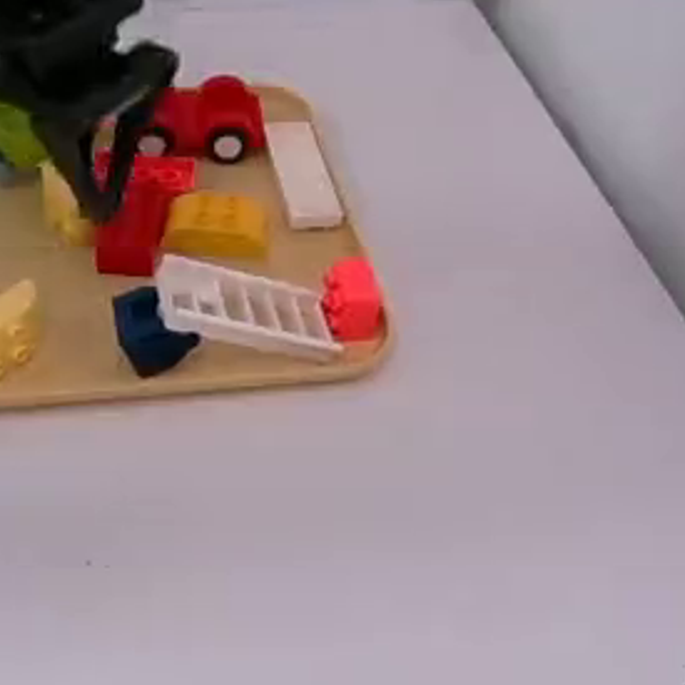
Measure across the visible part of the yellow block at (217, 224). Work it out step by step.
Real span ~ 5.7 cm
Opposite edges: (167, 221), (266, 228)
Apparent span = sqrt((266 - 167)**2 + (228 - 221)**2) = 99 px
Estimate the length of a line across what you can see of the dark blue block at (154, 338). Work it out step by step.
Real span ~ 4.5 cm
Opposite edges: (116, 296), (176, 363)
Apparent span = sqrt((176 - 116)**2 + (363 - 296)**2) = 90 px
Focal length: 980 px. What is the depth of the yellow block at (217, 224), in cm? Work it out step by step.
Depth = focal length * real span / apparent span = 980 * 5.7 / 99 = 56.4 cm
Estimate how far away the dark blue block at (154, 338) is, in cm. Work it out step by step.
Depth = focal length * real span / apparent span = 980 * 4.5 / 90 = 49.0 cm
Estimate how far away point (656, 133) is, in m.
0.617
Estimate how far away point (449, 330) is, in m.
0.544
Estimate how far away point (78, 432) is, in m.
0.484
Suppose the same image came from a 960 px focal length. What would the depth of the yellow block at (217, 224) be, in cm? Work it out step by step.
Depth = focal length * real span / apparent span = 960 * 5.7 / 99 = 55.3 cm
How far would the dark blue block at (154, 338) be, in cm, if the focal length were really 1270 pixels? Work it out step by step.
Depth = focal length * real span / apparent span = 1270 * 4.5 / 90 = 63.5 cm
